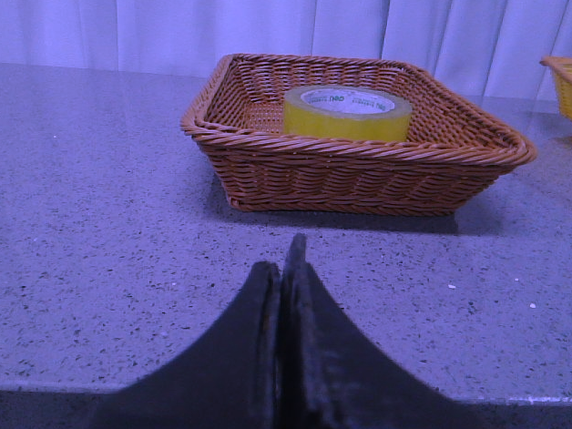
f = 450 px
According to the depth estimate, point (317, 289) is 10 cm from the camera.
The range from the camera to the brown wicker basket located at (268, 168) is 29 cm.
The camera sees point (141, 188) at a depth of 35 cm.
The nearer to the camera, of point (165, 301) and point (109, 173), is point (165, 301).
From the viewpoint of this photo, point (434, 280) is 27 cm away.
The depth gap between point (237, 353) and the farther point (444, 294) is 18 cm.
